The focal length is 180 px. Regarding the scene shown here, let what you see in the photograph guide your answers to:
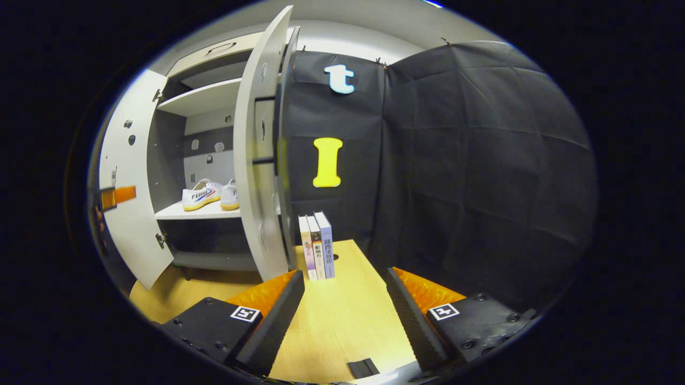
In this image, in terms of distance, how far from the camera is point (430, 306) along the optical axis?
7.1cm

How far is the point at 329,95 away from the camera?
81.5 centimetres

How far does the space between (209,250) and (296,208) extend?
51.0 centimetres

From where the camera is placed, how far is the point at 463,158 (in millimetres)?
550

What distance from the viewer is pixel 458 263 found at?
57.5 cm

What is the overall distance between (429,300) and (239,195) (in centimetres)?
21.0

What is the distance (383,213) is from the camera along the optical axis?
3.397 feet

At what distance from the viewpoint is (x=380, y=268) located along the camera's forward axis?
1087 millimetres

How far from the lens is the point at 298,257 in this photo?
69.6 centimetres

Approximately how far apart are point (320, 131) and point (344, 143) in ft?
0.53

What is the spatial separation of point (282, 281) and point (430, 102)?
3.033 feet

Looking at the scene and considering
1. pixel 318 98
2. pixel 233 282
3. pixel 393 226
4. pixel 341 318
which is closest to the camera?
pixel 341 318

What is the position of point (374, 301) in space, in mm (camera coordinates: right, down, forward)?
(103, 385, 446)

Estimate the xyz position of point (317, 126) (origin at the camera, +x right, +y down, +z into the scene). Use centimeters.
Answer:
(-13.9, -42.5, 83.6)

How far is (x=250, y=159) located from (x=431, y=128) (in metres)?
0.78

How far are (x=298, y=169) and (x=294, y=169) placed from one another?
0.90 inches

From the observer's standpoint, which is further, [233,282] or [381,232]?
[381,232]

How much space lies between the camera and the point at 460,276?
553 millimetres

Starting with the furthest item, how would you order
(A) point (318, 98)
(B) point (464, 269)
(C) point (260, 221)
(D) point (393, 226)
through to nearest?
(D) point (393, 226) → (A) point (318, 98) → (B) point (464, 269) → (C) point (260, 221)

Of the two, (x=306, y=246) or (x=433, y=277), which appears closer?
(x=306, y=246)

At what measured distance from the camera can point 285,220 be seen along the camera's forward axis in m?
0.43

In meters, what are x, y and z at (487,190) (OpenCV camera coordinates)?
(0.545, -0.027, 0.467)

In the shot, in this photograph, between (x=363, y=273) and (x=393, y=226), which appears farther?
(x=393, y=226)
